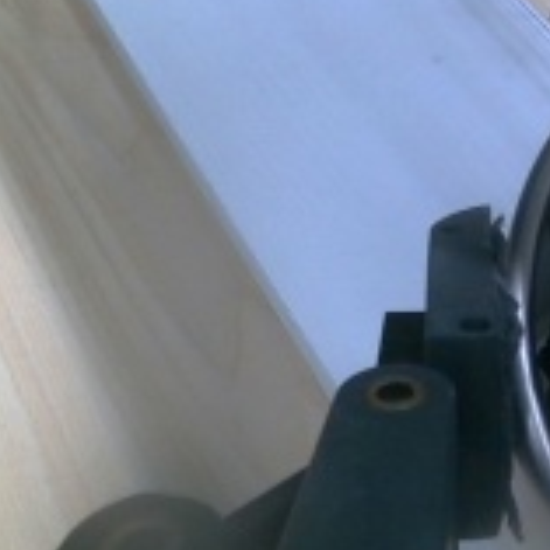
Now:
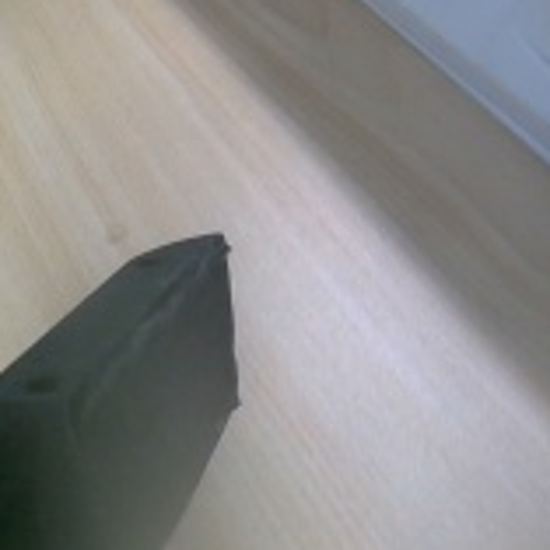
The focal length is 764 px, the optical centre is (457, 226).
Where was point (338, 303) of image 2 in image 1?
out of view
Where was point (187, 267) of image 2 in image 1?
on the gripper
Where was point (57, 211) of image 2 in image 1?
out of view
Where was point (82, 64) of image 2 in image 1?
out of view
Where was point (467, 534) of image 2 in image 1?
out of view
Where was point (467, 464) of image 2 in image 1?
out of view
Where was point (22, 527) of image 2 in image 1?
on the gripper
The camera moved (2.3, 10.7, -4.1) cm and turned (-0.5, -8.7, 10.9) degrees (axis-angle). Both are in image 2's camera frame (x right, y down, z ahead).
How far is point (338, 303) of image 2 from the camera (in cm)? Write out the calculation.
Match in image 1: out of view, so can't triangulate
Depth ~ 18.9 cm
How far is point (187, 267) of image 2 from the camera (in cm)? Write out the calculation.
Match in image 1: it moves with the camera, so can't triangulate
Depth ~ 8.8 cm
